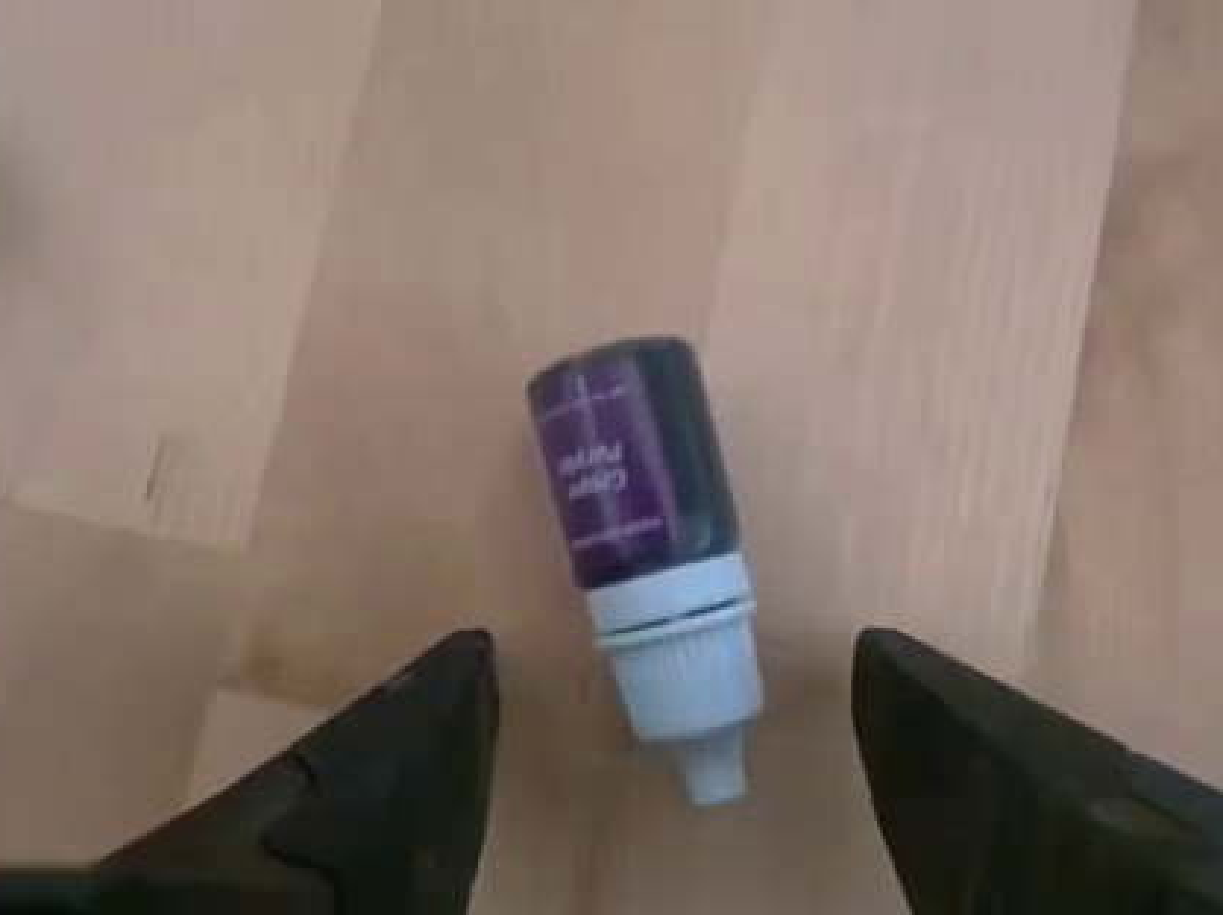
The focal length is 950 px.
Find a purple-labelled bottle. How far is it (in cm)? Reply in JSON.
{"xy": [617, 400], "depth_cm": 9.4}
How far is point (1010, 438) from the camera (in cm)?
11.5
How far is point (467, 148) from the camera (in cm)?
11.4
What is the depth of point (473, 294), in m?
0.113
